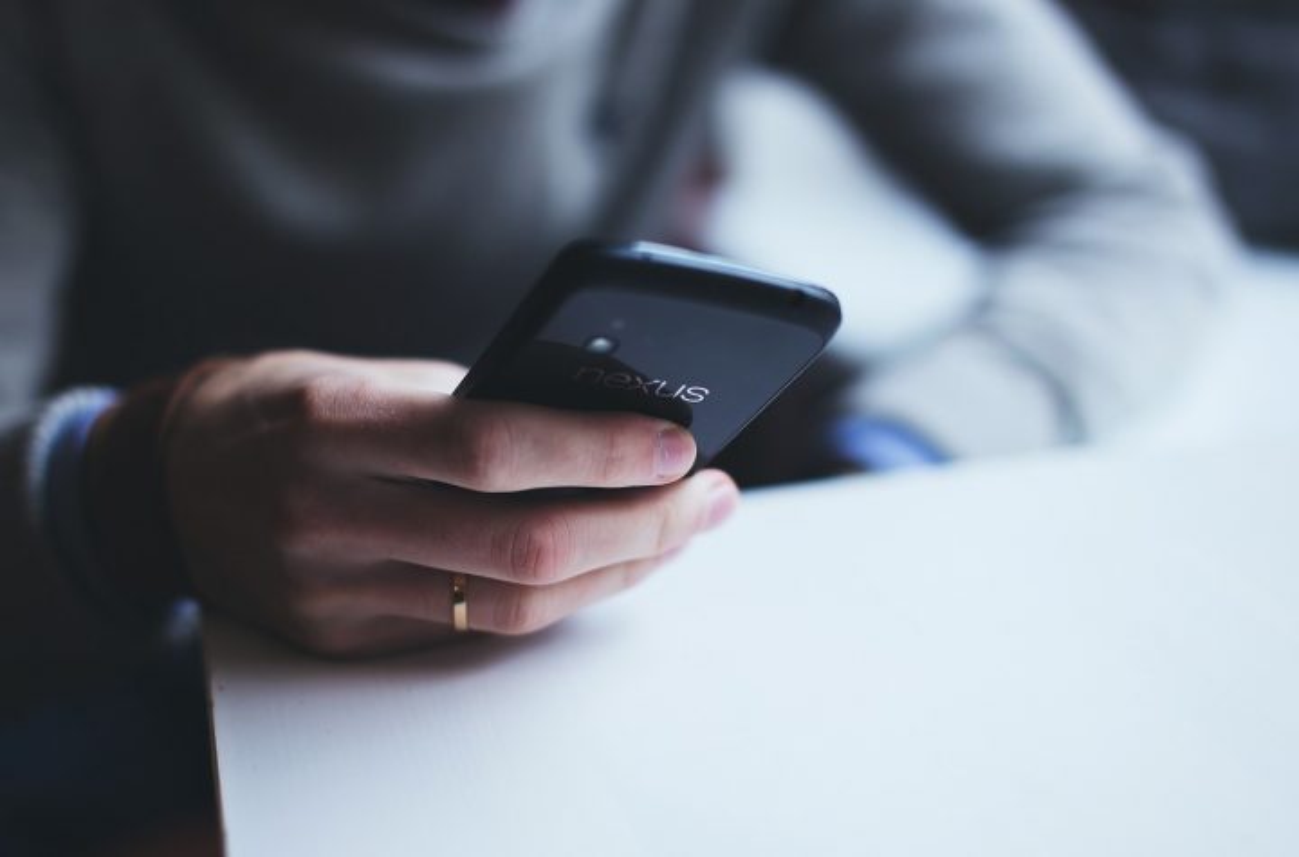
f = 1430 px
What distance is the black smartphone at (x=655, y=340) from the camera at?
Maybe 30.9 centimetres.
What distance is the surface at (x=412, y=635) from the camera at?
Maybe 36.9 centimetres.
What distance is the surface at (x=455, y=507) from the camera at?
Maybe 34.1 centimetres.
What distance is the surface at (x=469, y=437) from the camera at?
Maybe 32.0 centimetres.
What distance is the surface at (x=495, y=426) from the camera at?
Maybe 32.0 centimetres.
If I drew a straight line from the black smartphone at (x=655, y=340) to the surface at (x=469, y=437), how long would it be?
It's about 4.8 centimetres.
